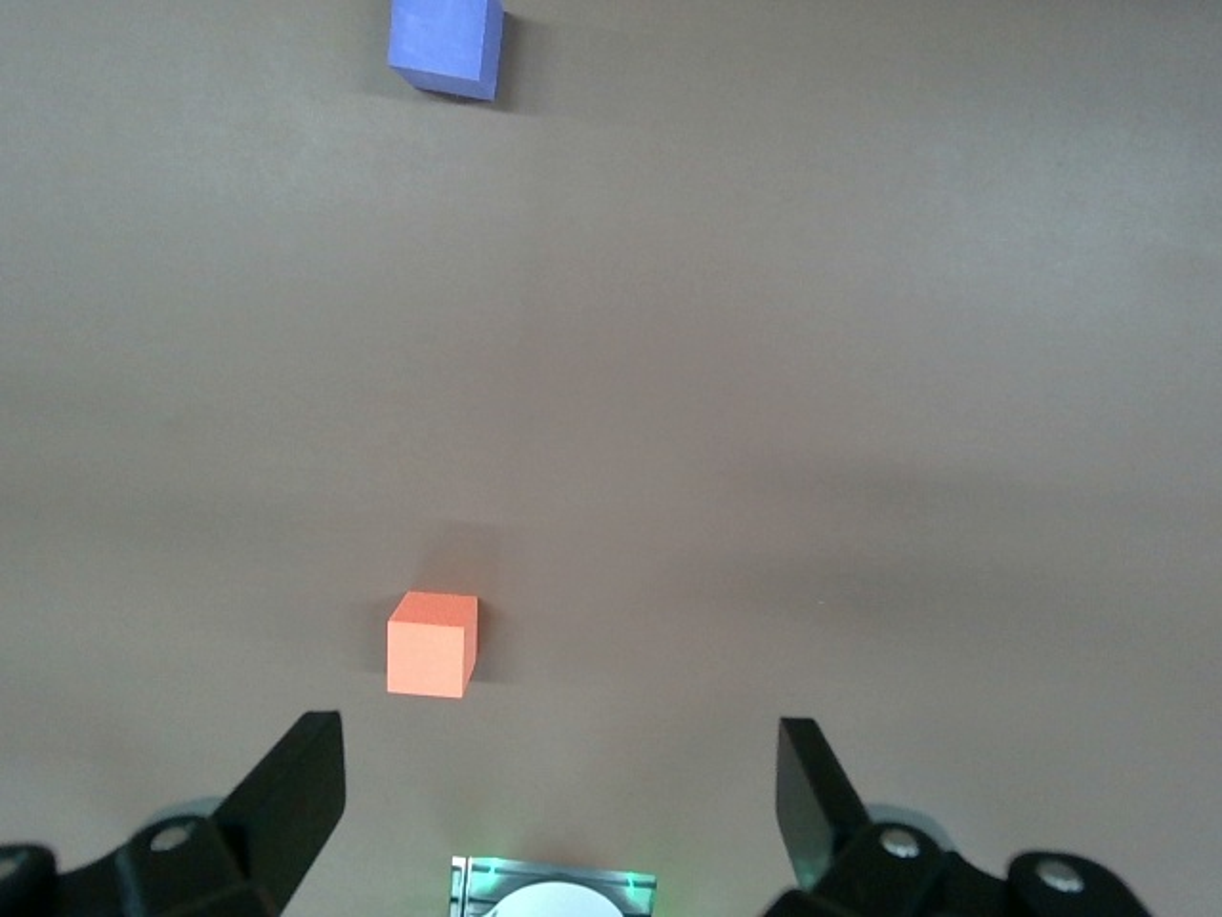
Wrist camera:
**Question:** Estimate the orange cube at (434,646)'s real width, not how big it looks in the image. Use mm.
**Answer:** 75

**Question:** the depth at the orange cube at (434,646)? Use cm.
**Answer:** 57.4

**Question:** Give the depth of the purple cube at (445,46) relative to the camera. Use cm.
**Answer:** 46.7

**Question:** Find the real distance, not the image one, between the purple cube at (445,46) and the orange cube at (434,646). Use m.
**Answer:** 0.424

